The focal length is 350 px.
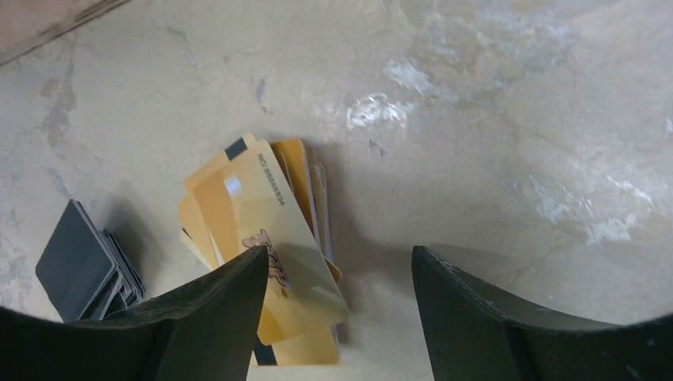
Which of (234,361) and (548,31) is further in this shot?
(548,31)

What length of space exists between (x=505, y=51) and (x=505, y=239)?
0.07 metres

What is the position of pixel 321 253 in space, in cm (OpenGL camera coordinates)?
(-0.9, -2.5, -14.7)

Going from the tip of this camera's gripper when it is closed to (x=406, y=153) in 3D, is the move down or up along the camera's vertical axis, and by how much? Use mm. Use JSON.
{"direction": "up", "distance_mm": 44}

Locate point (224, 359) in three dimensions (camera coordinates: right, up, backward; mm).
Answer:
(-33, -45, -94)

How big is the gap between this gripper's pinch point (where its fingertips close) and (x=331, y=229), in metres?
0.03

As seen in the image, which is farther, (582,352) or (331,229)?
(331,229)

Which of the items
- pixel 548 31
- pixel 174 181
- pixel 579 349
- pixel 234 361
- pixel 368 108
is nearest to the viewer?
pixel 579 349

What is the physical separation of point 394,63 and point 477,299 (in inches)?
4.11

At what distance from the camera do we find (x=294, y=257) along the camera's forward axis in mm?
152

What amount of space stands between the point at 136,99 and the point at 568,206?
247mm

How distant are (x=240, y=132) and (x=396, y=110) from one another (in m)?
0.09

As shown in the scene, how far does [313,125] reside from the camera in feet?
0.56

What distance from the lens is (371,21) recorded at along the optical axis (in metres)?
0.15

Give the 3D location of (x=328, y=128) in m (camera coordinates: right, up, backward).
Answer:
(-0.007, 0.032, -0.166)

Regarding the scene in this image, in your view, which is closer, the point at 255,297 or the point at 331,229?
the point at 255,297

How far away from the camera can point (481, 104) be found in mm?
136

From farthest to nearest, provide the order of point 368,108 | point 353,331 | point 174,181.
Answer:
point 174,181 → point 353,331 → point 368,108

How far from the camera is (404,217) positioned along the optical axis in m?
0.16

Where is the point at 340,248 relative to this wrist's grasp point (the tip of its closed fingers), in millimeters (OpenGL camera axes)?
(0, -1, -25)

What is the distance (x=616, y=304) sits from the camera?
0.13 m

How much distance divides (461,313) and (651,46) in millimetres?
109

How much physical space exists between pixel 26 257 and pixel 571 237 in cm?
43.0

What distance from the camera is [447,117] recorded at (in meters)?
0.14

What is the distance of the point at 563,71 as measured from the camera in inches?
4.83

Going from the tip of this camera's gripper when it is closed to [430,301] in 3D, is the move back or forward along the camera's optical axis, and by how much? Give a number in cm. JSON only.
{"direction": "back", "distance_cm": 3.2}

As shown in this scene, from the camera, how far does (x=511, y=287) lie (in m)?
0.14
